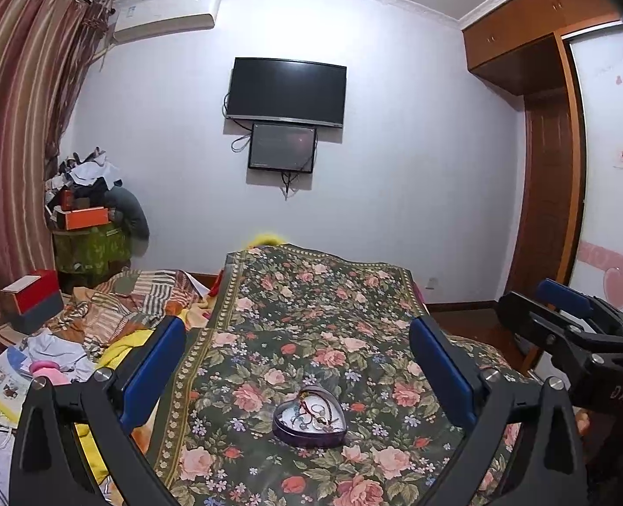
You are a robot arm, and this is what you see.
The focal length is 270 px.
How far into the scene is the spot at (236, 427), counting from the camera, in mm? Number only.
297
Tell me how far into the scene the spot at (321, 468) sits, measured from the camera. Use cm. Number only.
25.2
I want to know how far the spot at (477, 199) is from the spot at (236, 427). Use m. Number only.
2.178
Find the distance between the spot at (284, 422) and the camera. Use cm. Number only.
30.6
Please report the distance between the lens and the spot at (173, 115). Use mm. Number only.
1427
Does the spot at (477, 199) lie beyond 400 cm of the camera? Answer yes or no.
no
